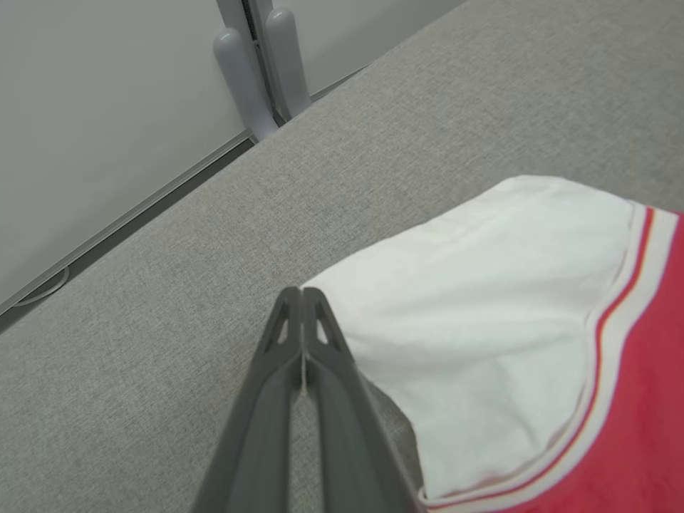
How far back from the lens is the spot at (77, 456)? 5.6 in or so.
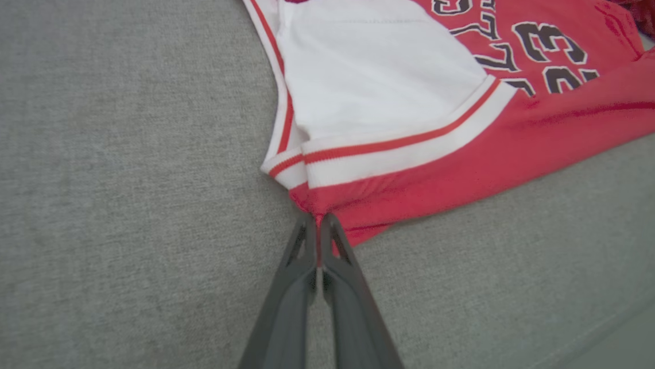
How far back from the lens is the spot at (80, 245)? 3.9 in or so.
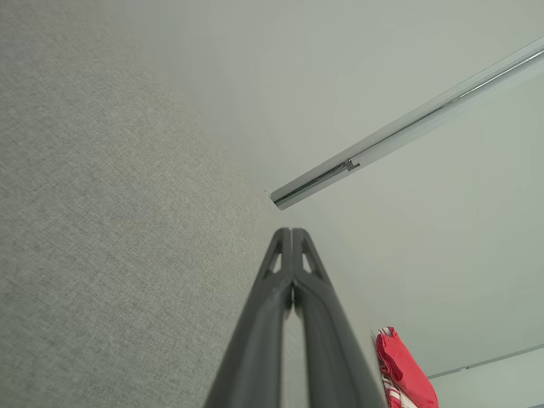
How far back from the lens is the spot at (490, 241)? 30.9 in or so.
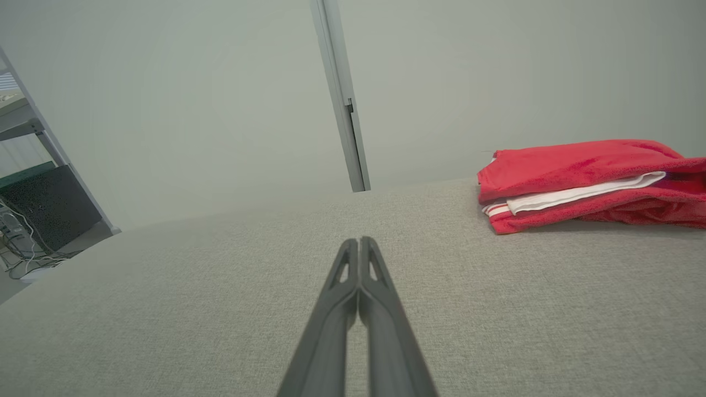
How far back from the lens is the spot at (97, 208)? 39.8 in or so.
